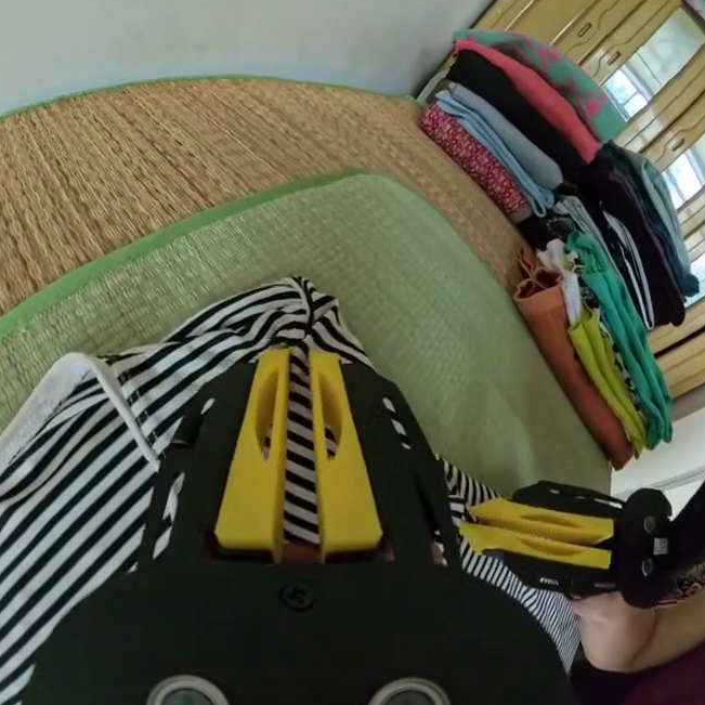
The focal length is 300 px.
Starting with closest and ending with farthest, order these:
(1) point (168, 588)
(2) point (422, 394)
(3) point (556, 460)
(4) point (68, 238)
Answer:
(1) point (168, 588) < (4) point (68, 238) < (2) point (422, 394) < (3) point (556, 460)

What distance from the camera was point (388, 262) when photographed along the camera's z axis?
1.125ft

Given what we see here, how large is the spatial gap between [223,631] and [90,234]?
26.6 centimetres

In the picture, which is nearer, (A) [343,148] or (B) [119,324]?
(B) [119,324]

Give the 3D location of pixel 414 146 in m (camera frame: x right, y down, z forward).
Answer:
(0.157, -0.466, 0.611)

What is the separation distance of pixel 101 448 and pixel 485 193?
0.938 metres

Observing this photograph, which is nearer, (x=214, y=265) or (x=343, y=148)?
(x=214, y=265)

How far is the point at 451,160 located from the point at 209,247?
0.757 meters

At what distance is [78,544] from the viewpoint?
0.102m

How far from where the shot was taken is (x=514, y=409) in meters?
0.382

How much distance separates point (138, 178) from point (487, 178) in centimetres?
81.3

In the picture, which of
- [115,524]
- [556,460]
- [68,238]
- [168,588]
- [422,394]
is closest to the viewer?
[168,588]

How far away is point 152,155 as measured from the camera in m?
0.228

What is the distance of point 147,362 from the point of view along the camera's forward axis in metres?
0.156

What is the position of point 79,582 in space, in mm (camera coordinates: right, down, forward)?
(-146, 130, 92)

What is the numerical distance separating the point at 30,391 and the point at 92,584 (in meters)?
0.122

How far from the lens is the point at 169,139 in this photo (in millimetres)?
248

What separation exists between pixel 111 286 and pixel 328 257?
19.6 centimetres

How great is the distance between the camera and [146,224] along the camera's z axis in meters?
0.200

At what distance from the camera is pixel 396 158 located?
517mm

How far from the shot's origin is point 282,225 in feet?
0.907

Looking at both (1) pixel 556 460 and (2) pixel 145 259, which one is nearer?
(2) pixel 145 259

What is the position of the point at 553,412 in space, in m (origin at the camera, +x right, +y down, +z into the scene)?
(0.342, 0.094, 0.454)
